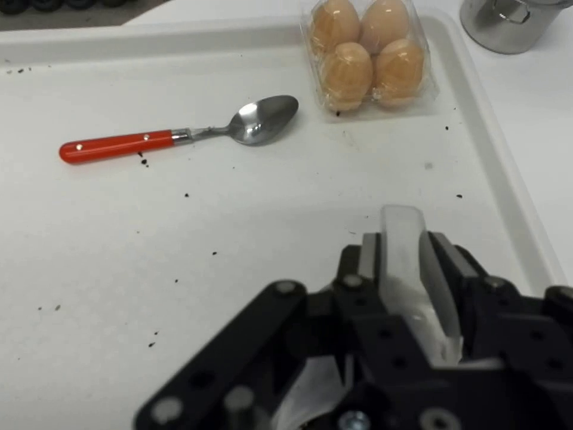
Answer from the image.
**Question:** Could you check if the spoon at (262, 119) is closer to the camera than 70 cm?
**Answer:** yep

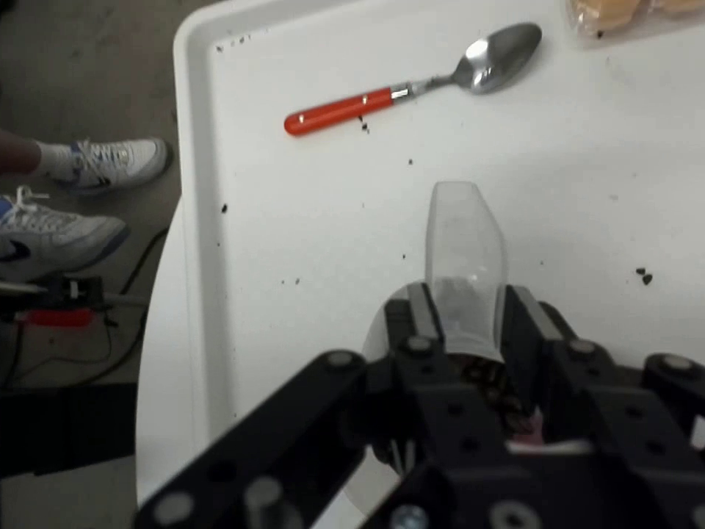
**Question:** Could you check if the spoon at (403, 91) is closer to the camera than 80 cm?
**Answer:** yep

